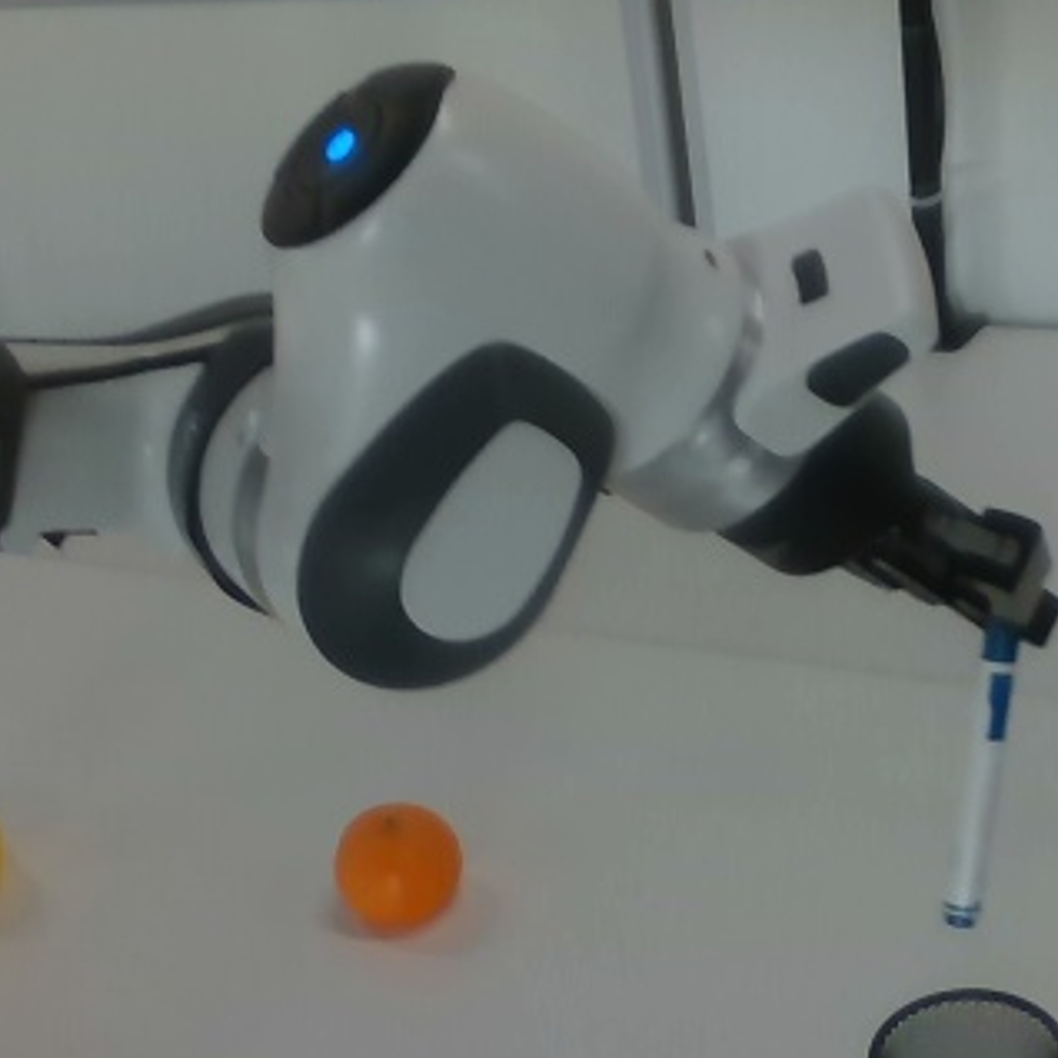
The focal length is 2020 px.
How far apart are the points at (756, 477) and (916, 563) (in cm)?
10.7
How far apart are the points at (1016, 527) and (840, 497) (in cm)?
6.8
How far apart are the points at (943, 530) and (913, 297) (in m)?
0.112
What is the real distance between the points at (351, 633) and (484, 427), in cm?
7.4
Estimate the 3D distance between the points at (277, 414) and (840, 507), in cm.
20.0
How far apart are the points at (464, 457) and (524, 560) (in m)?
0.041
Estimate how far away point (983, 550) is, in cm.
71.4
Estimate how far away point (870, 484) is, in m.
0.695
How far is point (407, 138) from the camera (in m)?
0.562
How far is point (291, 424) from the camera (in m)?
0.593
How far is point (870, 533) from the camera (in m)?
0.706
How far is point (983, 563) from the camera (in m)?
0.726
